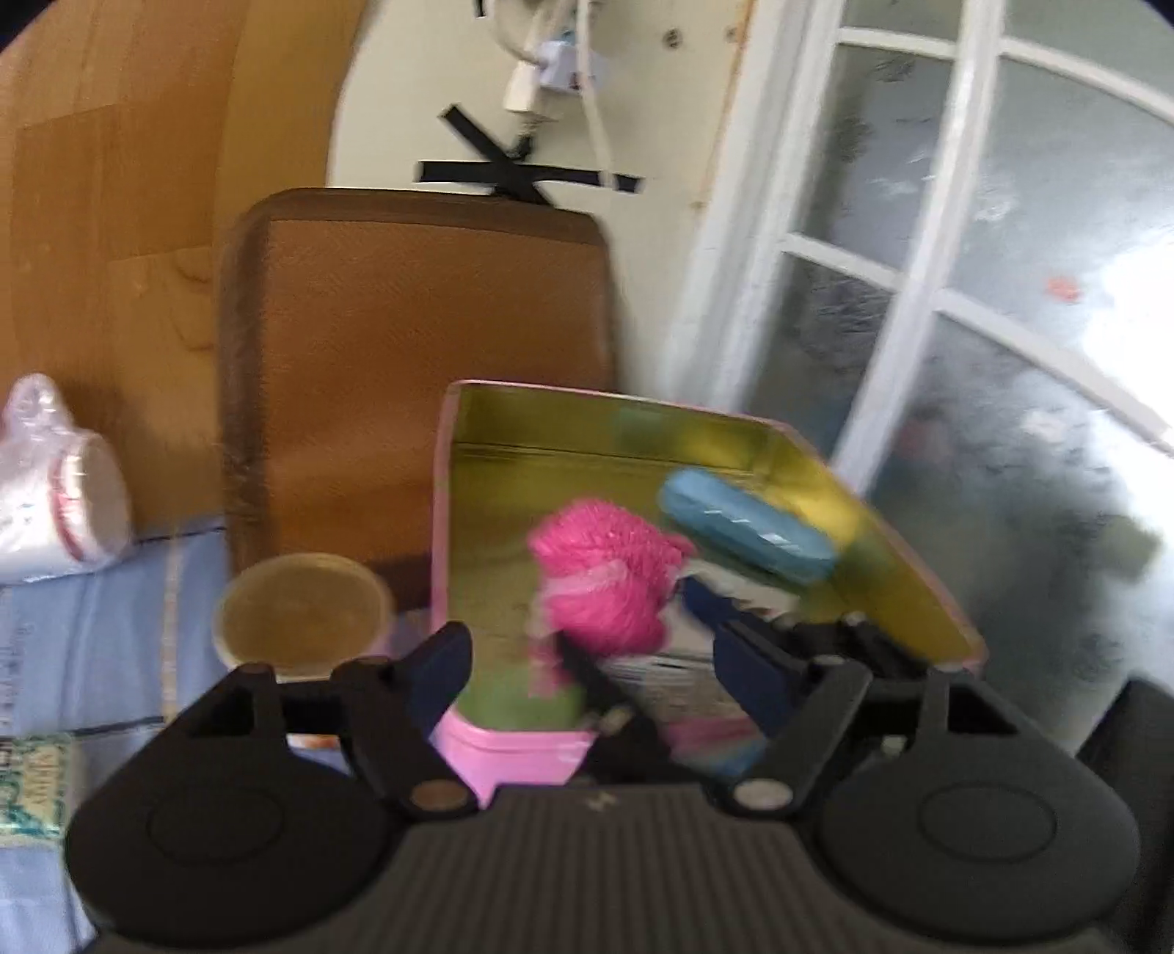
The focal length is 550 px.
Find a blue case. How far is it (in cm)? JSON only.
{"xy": [742, 525], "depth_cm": 38.7}
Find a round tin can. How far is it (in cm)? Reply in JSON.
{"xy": [301, 613], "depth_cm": 21.2}
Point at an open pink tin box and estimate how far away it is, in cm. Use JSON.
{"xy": [514, 756], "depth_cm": 17.4}
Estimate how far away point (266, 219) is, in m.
0.288
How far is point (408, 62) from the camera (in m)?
0.291
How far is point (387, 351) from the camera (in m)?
0.380
